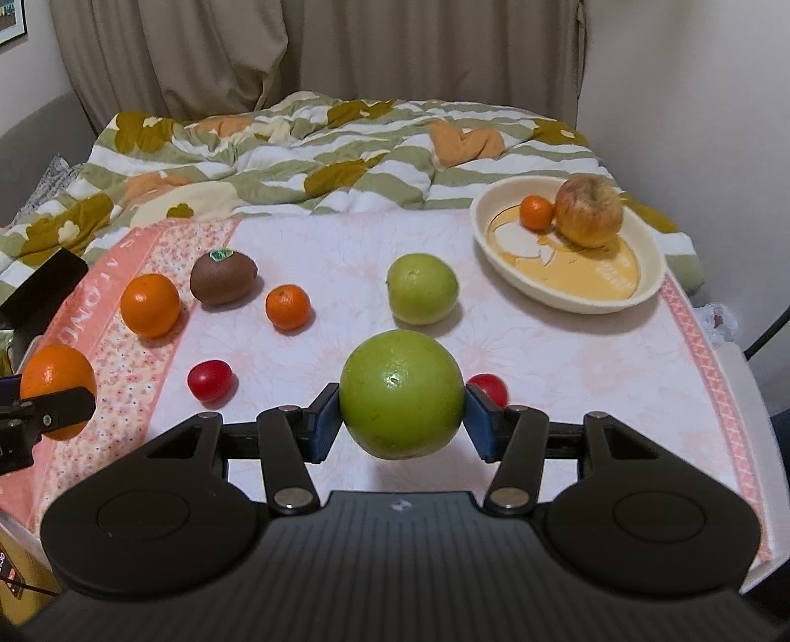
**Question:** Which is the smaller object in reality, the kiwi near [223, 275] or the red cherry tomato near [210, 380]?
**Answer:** the red cherry tomato

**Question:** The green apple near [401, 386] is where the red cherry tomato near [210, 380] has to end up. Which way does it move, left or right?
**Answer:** right

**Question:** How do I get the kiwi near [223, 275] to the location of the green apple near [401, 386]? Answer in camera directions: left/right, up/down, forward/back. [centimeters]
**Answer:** right by 15.0cm, then down by 5.0cm, then back by 17.3cm

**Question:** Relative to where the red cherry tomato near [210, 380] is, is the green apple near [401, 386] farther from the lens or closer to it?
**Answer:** closer

